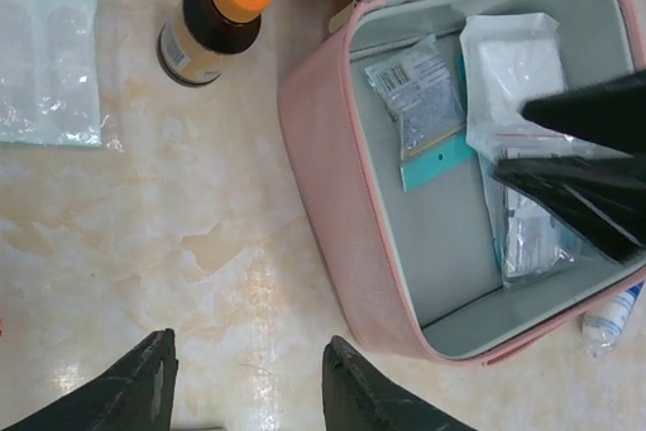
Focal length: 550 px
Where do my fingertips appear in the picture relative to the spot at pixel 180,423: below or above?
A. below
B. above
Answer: B. above
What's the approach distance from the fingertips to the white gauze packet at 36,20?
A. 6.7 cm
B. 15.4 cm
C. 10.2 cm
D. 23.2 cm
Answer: D. 23.2 cm
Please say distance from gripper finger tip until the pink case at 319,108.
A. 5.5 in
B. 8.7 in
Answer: B. 8.7 in
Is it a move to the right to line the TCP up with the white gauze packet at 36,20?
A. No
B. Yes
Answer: A. No
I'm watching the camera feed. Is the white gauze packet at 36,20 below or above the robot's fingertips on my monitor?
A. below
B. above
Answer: B. above
